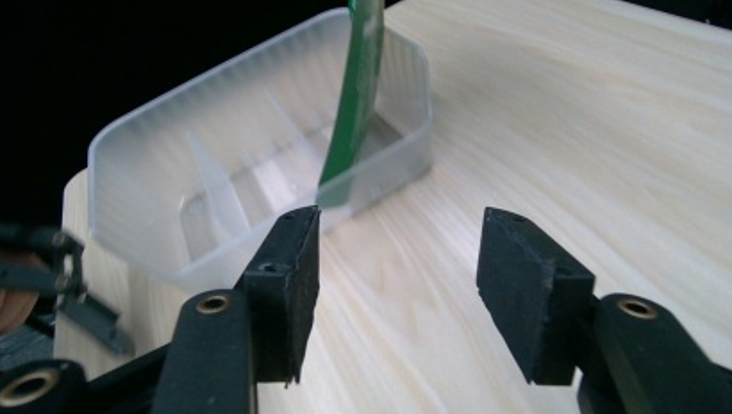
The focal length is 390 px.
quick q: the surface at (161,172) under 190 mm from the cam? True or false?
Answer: False
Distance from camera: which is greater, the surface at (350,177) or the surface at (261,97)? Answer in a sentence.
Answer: Checking the surface at (350,177) against the surface at (261,97), the farther from the camera turns out to be the surface at (261,97).
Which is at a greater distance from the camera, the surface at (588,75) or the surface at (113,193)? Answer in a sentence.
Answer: Between the surface at (113,193) and the surface at (588,75), the one that lies farther from the camera is the surface at (588,75).
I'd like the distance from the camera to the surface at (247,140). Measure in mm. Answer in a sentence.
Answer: In camera coordinates, the surface at (247,140) has a depth of 360 mm.
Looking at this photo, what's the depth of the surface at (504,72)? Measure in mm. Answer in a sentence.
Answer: In camera coordinates, the surface at (504,72) has a depth of 369 mm.
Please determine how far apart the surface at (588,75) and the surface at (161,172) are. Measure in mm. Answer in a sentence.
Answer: The distance separating the surface at (588,75) and the surface at (161,172) is roughly 381 mm.
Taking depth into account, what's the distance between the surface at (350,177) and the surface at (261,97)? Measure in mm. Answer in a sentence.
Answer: The surface at (261,97) lies at a distance from the surface at (350,177) of about 140 mm.
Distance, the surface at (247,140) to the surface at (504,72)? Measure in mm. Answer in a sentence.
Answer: The surface at (247,140) and the surface at (504,72) are 251 mm apart.
